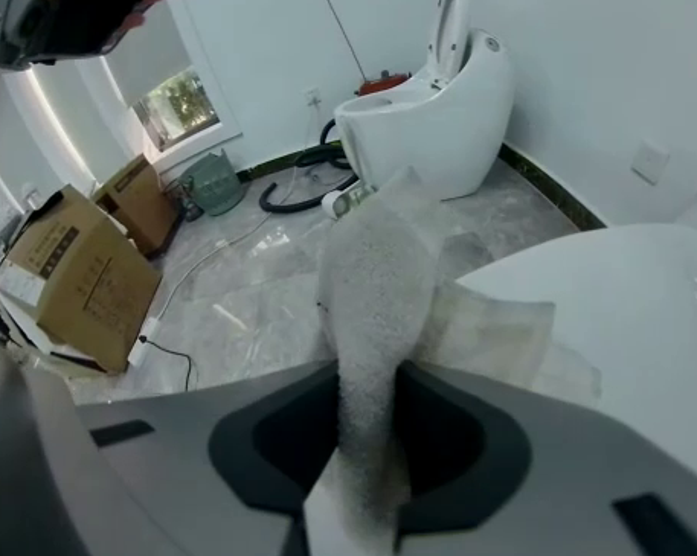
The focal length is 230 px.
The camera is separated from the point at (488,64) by 419 mm.
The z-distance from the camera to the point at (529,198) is 732 mm.
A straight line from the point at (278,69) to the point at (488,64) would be 1164 mm long.
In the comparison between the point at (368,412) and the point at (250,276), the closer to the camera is the point at (368,412).
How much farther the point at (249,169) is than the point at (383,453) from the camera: 1358 mm.
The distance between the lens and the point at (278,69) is 996 mm.
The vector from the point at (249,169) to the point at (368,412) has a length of 1735 mm.
